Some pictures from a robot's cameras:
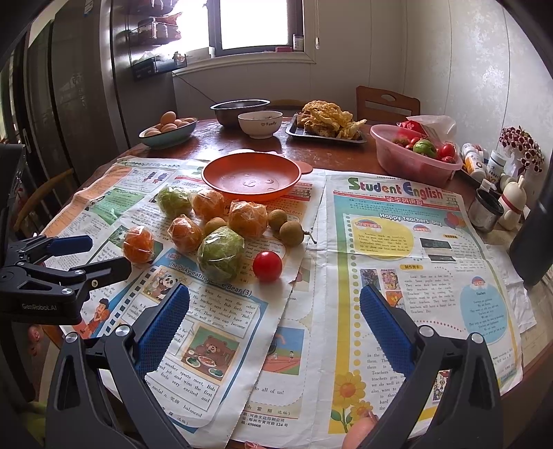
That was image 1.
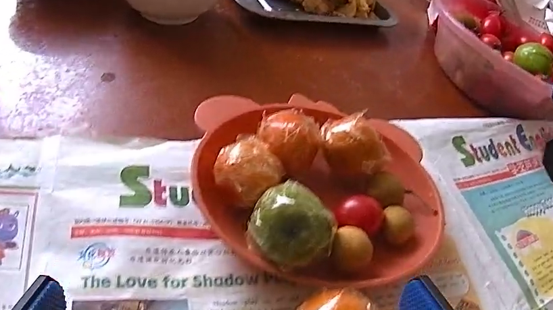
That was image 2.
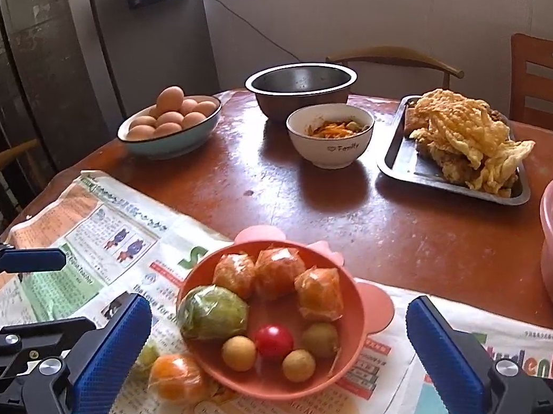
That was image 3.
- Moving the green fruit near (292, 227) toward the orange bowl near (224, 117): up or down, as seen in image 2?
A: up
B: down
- A: up
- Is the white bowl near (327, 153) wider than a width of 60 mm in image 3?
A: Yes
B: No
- A: Yes
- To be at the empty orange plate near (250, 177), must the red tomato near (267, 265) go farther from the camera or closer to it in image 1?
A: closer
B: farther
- B: farther
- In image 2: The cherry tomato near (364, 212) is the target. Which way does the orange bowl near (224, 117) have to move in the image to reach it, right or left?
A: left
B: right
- B: right
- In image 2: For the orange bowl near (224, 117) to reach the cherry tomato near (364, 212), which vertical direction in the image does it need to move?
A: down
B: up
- A: down
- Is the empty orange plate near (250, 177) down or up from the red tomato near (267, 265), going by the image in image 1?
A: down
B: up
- B: up
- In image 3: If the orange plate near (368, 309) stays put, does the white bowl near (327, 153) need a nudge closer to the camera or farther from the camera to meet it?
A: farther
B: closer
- B: closer
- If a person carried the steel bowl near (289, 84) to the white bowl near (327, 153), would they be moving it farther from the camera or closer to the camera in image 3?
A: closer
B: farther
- A: closer
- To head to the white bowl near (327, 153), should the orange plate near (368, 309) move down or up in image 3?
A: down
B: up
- B: up
